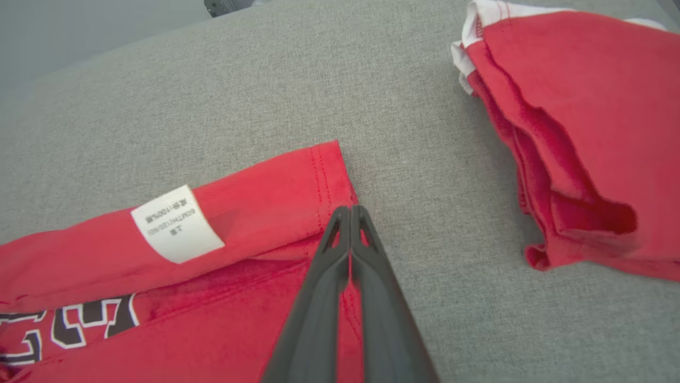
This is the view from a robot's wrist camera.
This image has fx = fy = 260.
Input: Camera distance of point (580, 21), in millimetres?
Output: That's 141 millimetres.
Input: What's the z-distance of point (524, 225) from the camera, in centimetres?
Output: Looks like 15.0 centimetres.
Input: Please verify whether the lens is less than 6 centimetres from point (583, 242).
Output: no
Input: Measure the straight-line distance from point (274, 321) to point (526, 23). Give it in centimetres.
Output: I get 21.7 centimetres.
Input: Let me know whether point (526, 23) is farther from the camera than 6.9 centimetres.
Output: yes
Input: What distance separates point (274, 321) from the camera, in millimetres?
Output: Maybe 145 millimetres.
